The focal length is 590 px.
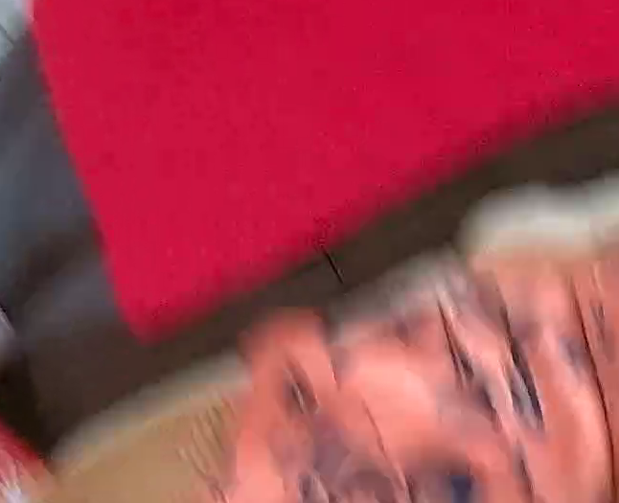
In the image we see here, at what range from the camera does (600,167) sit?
13.97 inches

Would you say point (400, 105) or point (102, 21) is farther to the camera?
point (102, 21)

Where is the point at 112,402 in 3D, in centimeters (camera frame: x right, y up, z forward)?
(-20.8, -14.8, 57.8)

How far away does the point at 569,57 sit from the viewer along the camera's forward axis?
34.5 centimetres

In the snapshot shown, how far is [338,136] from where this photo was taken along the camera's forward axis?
1.389ft

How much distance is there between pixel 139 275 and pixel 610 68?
0.42m

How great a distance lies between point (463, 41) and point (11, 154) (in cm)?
55.0

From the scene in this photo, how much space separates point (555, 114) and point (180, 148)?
30.1 cm

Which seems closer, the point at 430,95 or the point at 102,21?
the point at 430,95

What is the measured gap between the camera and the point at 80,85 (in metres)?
0.57

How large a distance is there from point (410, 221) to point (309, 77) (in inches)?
5.29

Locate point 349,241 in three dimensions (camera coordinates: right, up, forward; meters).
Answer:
(0.029, 0.007, 0.435)

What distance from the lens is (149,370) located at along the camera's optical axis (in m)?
0.54

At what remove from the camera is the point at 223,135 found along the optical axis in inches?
18.64

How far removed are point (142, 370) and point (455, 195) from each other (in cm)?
33.6

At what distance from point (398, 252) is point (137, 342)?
0.899 ft

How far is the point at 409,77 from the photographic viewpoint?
0.40m

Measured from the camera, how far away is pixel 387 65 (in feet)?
1.32

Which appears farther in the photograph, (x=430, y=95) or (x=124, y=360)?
(x=124, y=360)

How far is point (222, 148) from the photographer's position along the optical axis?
474mm

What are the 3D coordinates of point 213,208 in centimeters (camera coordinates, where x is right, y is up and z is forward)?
(-7.8, 3.7, 48.2)
